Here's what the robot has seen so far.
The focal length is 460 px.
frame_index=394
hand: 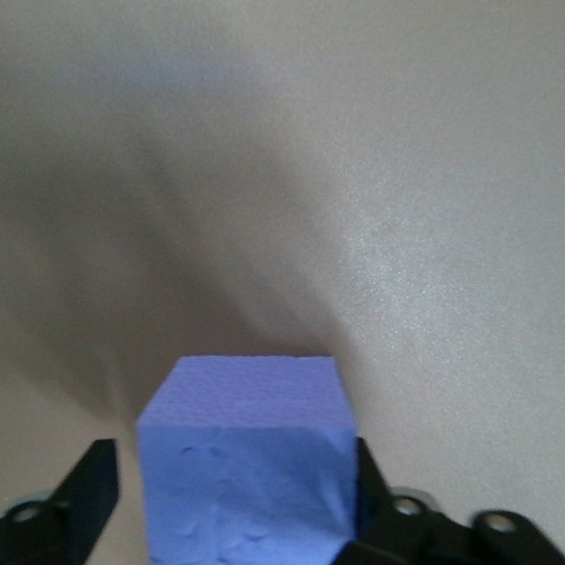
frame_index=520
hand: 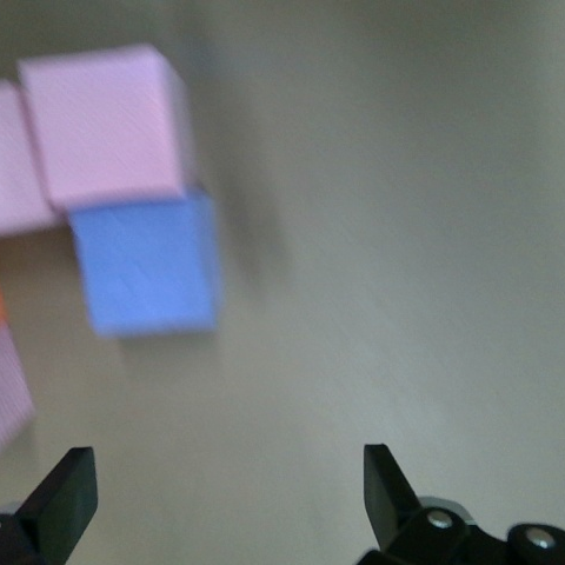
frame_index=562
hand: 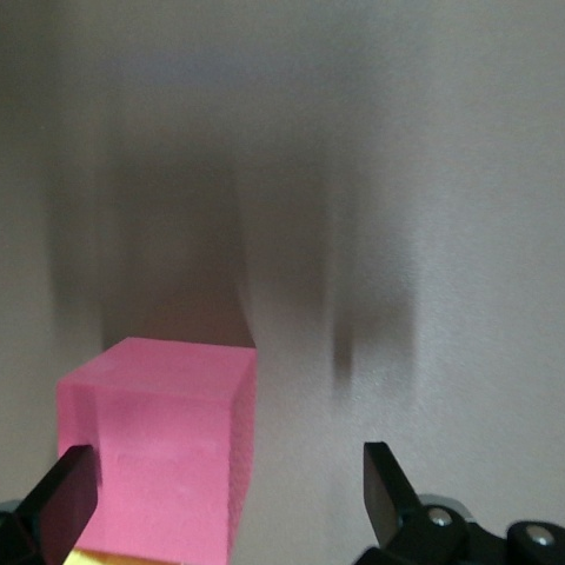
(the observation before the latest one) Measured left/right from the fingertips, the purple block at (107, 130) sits 0.056m left.
